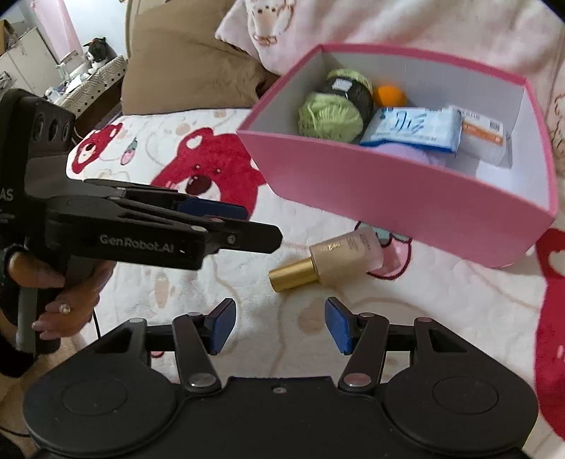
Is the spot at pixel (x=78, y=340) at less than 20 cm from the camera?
Nope
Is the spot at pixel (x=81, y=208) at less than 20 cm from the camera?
Yep
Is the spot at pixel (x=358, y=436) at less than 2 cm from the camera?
Nope
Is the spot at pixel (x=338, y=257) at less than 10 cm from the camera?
Nope
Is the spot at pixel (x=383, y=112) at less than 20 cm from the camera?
Nope
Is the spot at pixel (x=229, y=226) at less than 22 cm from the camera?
Yep
